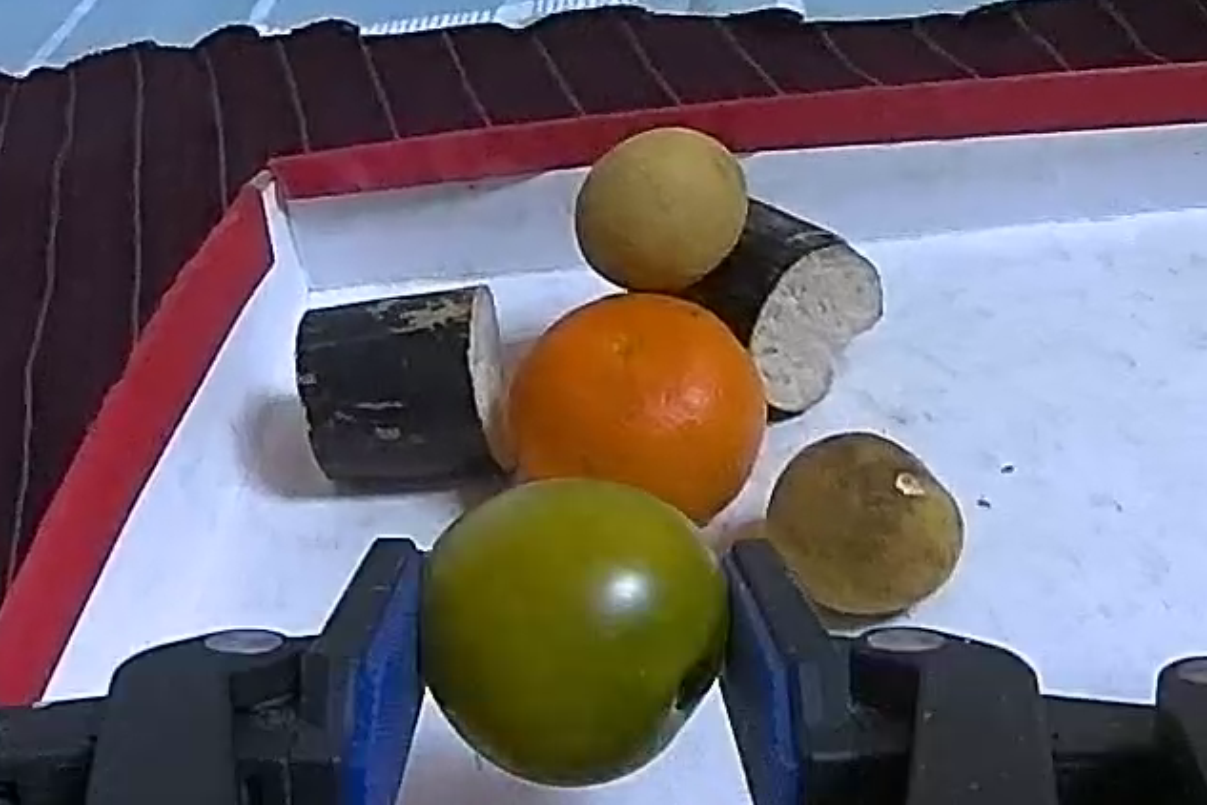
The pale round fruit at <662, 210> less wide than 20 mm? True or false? False.
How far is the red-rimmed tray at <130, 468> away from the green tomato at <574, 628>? 134 mm.
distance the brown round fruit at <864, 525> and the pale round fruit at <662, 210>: 66 mm.
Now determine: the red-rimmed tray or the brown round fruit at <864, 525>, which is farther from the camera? The red-rimmed tray.
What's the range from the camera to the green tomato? 134 mm.
